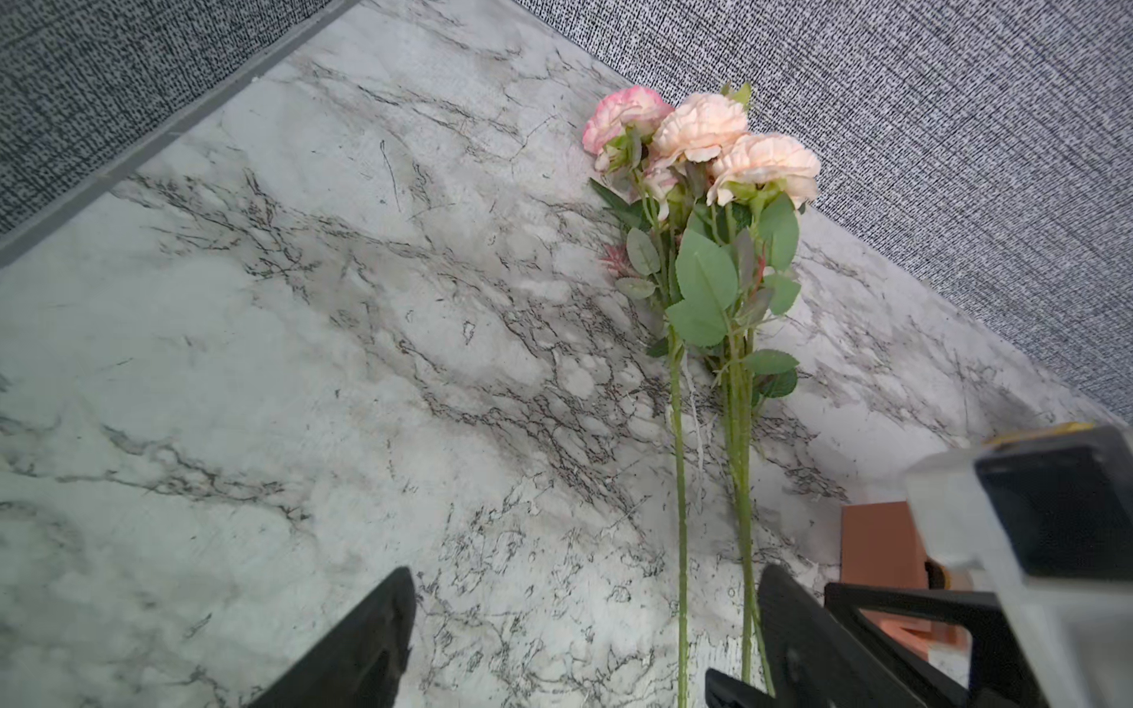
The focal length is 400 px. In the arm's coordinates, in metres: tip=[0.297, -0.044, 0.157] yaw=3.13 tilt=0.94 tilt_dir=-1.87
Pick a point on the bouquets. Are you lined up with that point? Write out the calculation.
Bouquets: at (704, 288)
Where the gripper would land if lowered straight down: (484, 564)
Gap right in the picture ≈ 0.111 m
Gap up in the picture ≈ 0.148 m
Picture right, in the arm's axes = (cos(yaw), sin(yaw)) = (cos(3.13), sin(3.13)) = (-1.000, 0.012)
Picture up, in the arm's axes = (-sin(yaw), cos(yaw)) = (-0.012, -1.000)
Move = gap right × picture right + gap up × picture up = 0.111 × (-1.000, 0.012) + 0.148 × (-0.012, -1.000) = (-0.113, -0.147) m
Target = tip + move = (0.297, -0.044) + (-0.113, -0.147) = (0.184, -0.191) m
Distance to move = √((-0.113)² + (-0.147)²) = 0.185 m
Lined up (within 0.02 m)? 0.185 ≥ 0.02, so no
